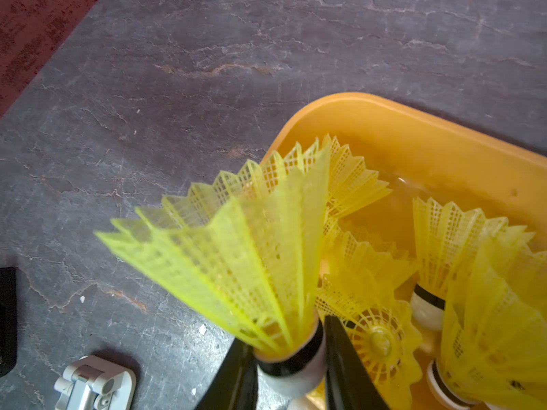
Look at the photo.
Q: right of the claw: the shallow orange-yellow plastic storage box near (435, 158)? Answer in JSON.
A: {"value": true}
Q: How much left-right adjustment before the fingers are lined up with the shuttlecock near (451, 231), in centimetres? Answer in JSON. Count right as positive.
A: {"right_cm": 9.4}
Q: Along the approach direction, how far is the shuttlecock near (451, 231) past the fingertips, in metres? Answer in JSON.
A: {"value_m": 0.053}
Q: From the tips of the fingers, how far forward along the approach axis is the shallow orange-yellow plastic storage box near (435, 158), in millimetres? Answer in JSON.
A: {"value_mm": 93}
